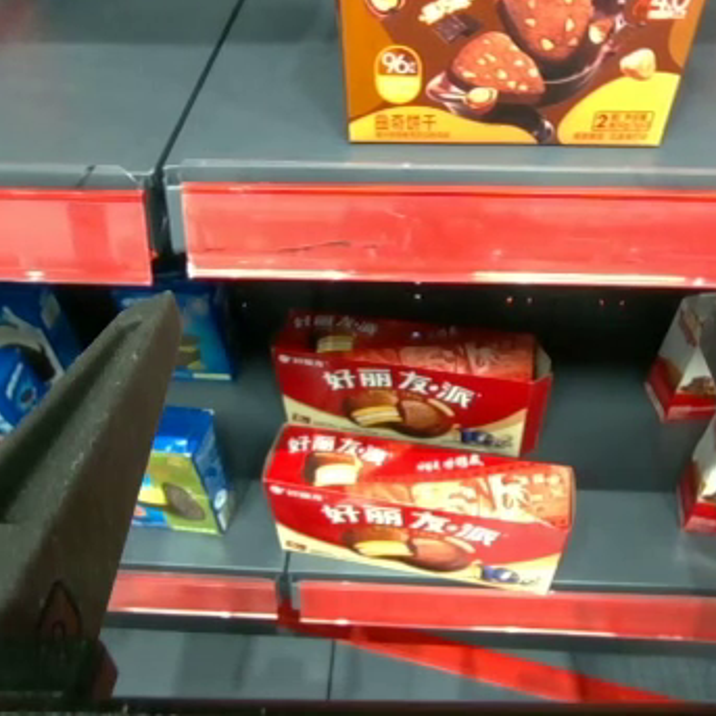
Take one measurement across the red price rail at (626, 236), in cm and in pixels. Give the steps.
Physical span ≈ 4.2 cm
Endpoints: (625, 286), (627, 190)
Span in pixels = √((627 − 625)² + (286 − 190)²) = 96 px
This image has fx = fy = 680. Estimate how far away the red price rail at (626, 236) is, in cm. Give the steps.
Depth = focal length × physical span / span in pixels = 680 × 4.2 / 96 = 29.8 cm
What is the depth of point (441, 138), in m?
0.282
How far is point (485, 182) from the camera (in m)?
0.274
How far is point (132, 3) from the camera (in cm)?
38.9
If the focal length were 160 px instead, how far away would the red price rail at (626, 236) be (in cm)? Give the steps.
Depth = focal length × physical span / span in pixels = 160 × 4.2 / 96 = 7.0 cm
